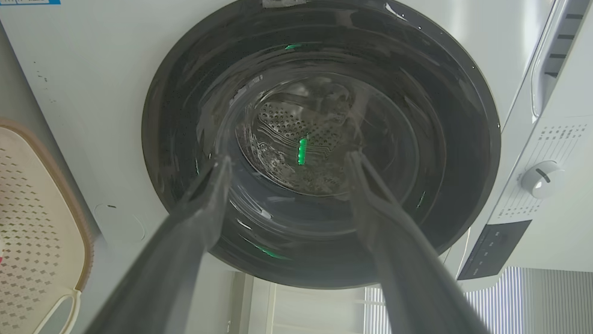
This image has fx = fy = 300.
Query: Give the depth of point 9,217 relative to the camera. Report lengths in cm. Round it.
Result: Estimated at 41cm.
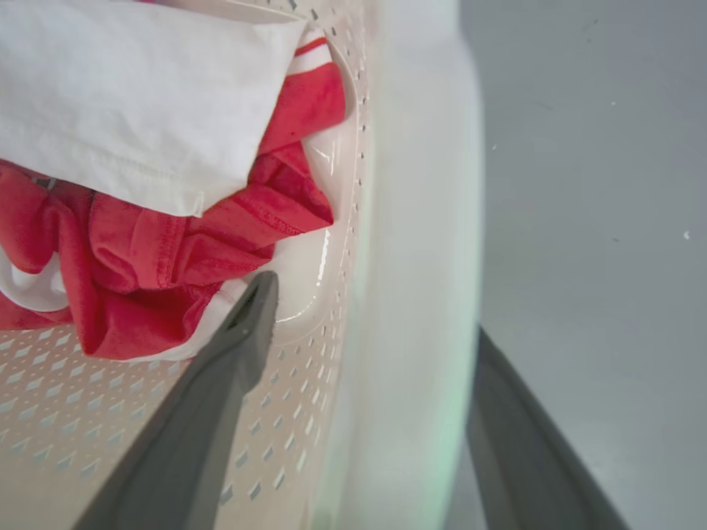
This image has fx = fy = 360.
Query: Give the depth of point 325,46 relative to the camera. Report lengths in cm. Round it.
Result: Estimated at 17cm.
